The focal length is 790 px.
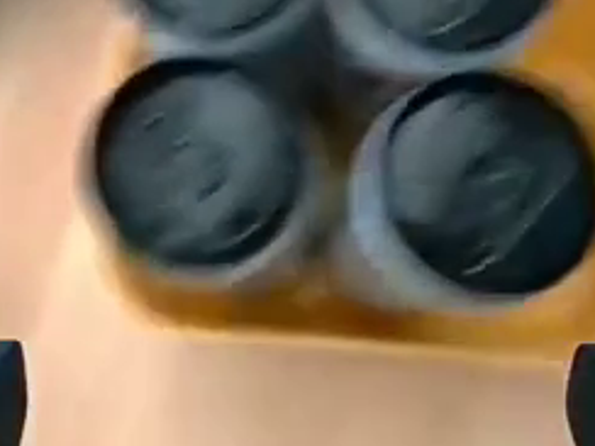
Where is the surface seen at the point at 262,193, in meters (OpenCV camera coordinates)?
(-0.009, -0.007, 0.188)

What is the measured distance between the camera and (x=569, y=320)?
33.8 centimetres

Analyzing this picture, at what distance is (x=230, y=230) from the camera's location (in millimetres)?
188

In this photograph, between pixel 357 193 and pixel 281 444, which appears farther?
pixel 281 444

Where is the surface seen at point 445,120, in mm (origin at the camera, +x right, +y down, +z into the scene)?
(33, -24, 188)

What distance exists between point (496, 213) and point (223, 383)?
0.604 ft

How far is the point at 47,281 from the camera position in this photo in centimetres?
34.2

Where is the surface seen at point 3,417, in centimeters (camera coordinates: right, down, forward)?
(-3.6, 2.4, 9.3)

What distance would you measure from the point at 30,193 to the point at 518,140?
0.764ft

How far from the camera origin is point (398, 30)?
0.638 feet

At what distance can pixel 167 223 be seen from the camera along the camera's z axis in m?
0.189

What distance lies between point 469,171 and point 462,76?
0.074ft

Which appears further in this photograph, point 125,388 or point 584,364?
point 125,388

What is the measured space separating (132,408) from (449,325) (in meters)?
0.139

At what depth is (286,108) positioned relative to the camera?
19.2cm

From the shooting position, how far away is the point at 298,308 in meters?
0.335

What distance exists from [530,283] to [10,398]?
124 millimetres

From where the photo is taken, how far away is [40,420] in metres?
0.334

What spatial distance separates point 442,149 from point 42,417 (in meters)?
0.230

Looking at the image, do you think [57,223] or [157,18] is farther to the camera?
[57,223]

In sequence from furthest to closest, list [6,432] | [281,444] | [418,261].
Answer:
[281,444] → [418,261] → [6,432]

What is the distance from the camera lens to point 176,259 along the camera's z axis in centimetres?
18.8

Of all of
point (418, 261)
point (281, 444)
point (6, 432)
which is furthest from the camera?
point (281, 444)
